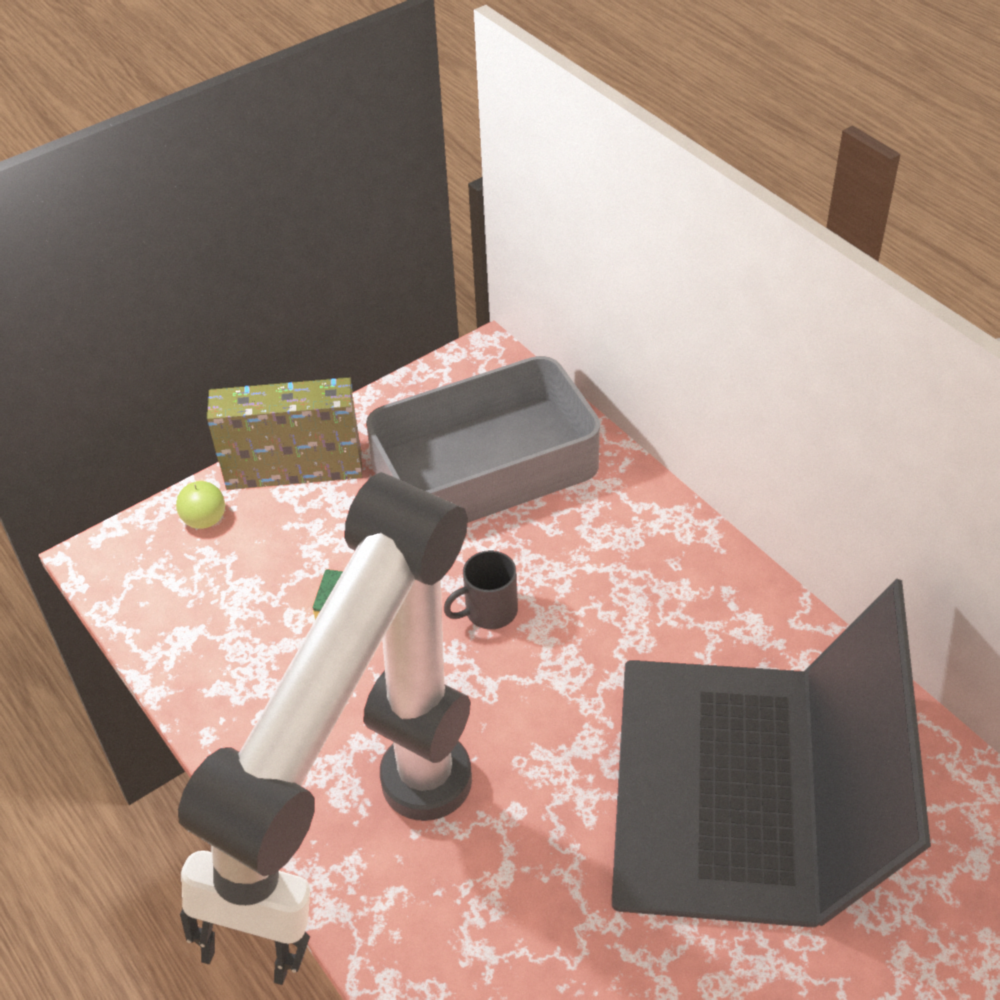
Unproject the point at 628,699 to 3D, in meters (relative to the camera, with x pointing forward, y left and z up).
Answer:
(1.835, -0.166, -0.258)

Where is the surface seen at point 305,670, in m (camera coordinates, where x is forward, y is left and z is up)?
(1.354, 0.186, -0.163)

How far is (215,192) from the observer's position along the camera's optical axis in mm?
2039

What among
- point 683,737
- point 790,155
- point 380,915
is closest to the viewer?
point 380,915

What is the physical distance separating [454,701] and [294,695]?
31.4cm

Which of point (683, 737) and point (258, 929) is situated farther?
point (683, 737)

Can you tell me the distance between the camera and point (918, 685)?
184.8cm

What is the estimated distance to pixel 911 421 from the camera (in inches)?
63.49

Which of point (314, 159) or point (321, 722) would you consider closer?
point (321, 722)

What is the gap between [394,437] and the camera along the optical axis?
7.068 feet

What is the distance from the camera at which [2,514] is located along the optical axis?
2153 mm

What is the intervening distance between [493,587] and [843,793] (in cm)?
56.4

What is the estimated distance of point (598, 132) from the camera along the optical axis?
6.078 feet

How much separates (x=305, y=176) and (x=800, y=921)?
4.130 feet

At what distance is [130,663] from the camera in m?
1.915

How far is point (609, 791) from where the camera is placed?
1.759 meters

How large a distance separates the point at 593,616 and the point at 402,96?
33.15 inches

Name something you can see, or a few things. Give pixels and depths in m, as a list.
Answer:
- laptop (771, 780): 1.746 m
- bin (490, 437): 2.175 m
